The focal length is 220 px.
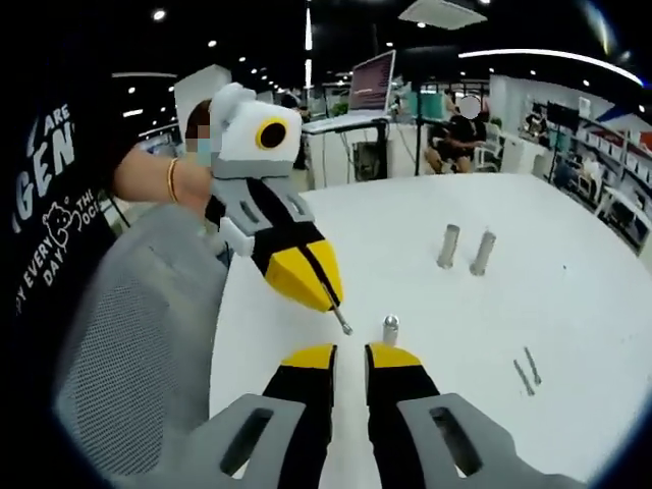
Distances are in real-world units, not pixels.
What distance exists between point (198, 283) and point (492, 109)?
6.029m

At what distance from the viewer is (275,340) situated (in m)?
0.223

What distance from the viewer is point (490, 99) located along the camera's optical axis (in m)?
3.297

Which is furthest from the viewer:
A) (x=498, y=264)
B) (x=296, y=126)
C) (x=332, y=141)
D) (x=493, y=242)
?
(x=332, y=141)

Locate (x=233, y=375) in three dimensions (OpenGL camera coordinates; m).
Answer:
(-0.115, -0.139, -0.185)

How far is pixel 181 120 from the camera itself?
296.9 centimetres

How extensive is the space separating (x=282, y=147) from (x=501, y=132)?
4030 millimetres

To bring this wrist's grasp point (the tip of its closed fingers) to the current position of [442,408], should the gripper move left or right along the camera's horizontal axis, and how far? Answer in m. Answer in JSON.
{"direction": "right", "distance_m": 0.028}

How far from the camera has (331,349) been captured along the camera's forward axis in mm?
104

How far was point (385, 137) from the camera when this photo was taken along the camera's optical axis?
2.609 ft

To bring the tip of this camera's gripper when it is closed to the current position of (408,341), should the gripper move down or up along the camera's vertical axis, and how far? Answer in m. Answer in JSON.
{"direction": "down", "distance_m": 0.037}

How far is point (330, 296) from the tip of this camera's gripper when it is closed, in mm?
34

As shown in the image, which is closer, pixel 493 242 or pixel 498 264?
pixel 493 242

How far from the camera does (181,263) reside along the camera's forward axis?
0.280 metres

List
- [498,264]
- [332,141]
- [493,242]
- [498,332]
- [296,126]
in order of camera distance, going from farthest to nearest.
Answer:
[332,141] → [498,264] → [493,242] → [498,332] → [296,126]

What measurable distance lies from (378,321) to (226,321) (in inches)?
7.66

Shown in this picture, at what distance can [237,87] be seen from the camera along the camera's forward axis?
0.411 ft

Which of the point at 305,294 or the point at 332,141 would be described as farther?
the point at 332,141

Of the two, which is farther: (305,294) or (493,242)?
(493,242)

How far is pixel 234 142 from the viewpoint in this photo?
0.132 meters

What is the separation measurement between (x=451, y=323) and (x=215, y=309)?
0.338 m

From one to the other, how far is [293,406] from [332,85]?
5.737 metres

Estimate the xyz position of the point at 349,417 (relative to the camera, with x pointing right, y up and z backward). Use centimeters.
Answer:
(0.9, -15.0, -14.9)

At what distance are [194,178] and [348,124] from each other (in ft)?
1.622

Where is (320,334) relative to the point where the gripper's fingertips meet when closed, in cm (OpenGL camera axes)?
(-2.5, -3.4, -10.1)

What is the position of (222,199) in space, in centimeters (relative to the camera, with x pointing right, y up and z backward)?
(-8.6, 3.6, -13.8)

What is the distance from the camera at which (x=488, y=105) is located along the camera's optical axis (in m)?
3.465
